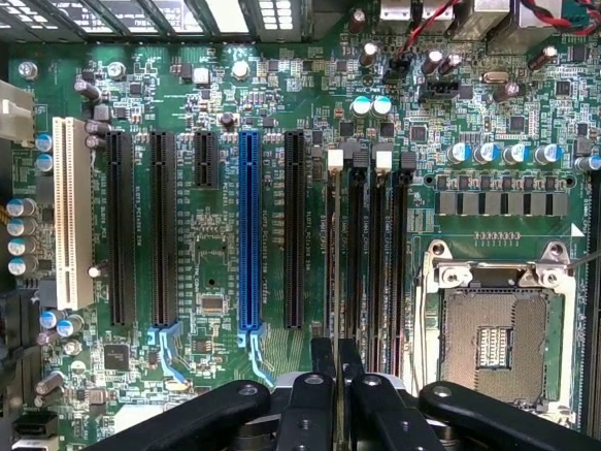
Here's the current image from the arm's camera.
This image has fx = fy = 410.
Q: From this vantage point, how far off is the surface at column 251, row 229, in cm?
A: Around 18.6 cm
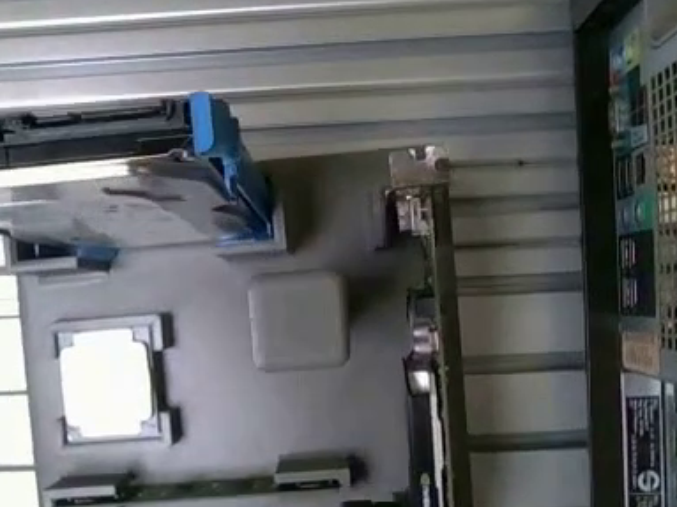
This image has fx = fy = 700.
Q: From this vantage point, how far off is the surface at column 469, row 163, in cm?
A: Around 35.3 cm
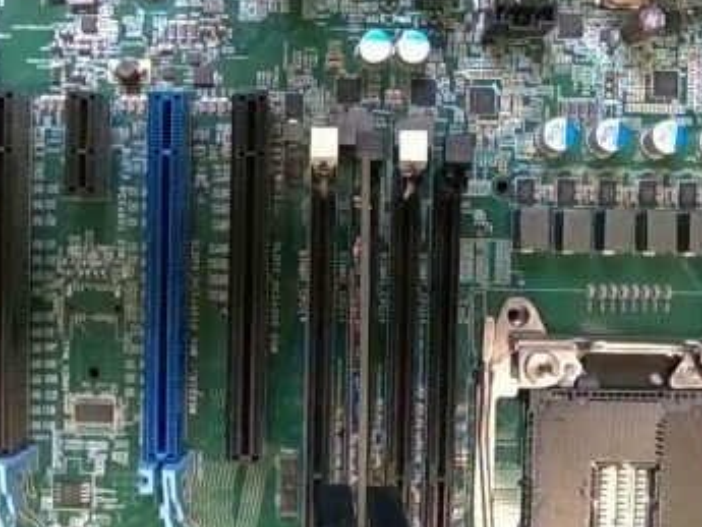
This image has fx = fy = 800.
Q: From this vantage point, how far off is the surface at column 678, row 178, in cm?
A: Around 20.8 cm
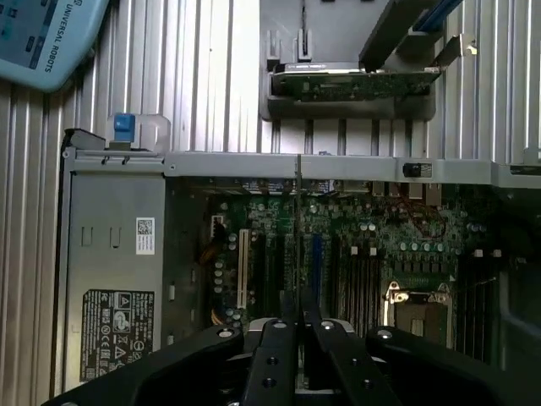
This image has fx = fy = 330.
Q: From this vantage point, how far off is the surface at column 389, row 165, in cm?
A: Around 22.6 cm
